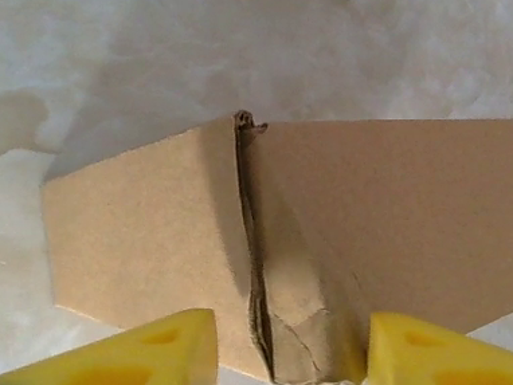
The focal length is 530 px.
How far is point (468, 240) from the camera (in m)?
0.145
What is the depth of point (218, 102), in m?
0.274
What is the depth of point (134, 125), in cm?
24.5
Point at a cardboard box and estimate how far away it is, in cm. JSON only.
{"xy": [297, 228], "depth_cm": 11.1}
